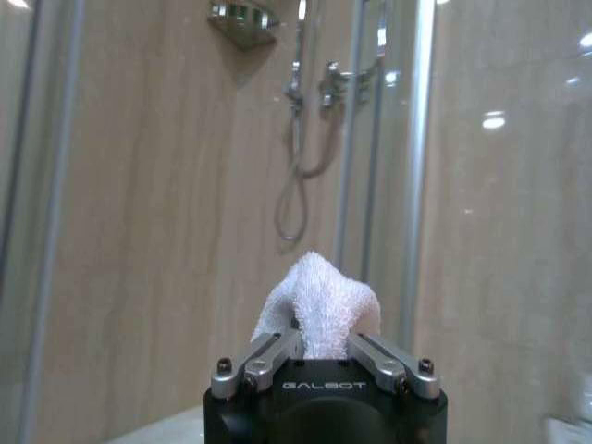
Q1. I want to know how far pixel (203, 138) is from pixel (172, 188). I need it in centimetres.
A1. About 22.2cm

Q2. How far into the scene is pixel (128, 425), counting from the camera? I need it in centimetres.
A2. About 102.0cm

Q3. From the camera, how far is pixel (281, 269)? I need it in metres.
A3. About 1.216m

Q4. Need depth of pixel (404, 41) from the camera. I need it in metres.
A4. About 1.006m

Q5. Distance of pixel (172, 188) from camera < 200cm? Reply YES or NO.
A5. YES

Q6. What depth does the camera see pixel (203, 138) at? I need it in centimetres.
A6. About 125.9cm

